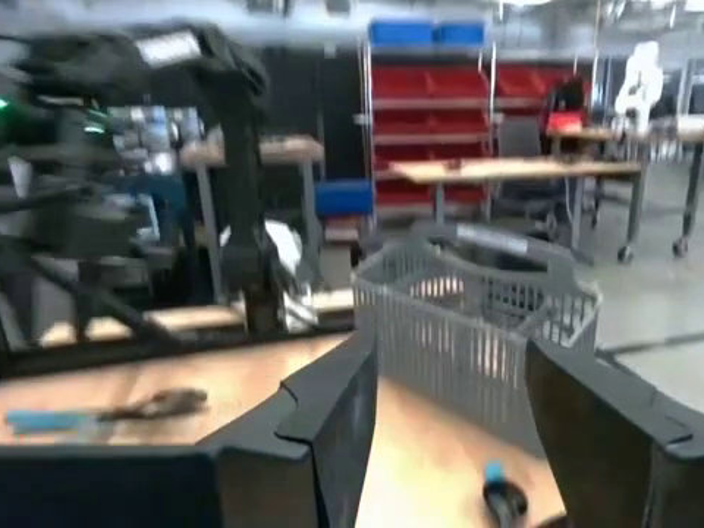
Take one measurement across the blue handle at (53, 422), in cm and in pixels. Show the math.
Actual size: about 9.8 cm
Edge pixels: (6, 422), (88, 422)
Size in pixels = 88 - 6 = 82 px
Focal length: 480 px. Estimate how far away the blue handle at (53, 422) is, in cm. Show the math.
Depth = focal length * actual size / size in pixels = 480 * 9.8 / 82 = 57.4 cm
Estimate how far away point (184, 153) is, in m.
2.670
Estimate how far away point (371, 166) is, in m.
4.435
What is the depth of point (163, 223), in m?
2.597
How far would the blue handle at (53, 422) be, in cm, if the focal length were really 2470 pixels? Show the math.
Depth = focal length * actual size / size in pixels = 2470 * 9.8 / 82 = 295.2 cm
